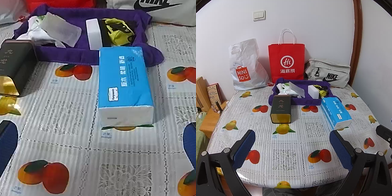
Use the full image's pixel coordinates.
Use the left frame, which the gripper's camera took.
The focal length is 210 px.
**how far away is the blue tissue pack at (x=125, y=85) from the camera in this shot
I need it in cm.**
about 34.1 cm

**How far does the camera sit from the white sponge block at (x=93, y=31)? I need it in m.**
about 0.457 m

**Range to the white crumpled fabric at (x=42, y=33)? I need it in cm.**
about 46.5 cm

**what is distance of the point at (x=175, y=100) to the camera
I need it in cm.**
about 38.8 cm

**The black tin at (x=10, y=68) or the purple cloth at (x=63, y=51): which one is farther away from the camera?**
the purple cloth

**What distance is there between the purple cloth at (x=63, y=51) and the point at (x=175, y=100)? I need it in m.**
about 0.264 m

